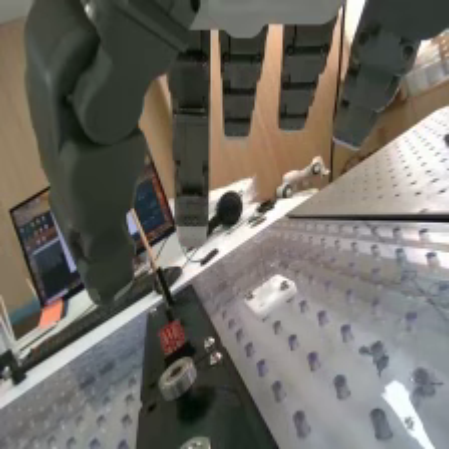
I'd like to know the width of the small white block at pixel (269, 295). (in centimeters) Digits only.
2.2
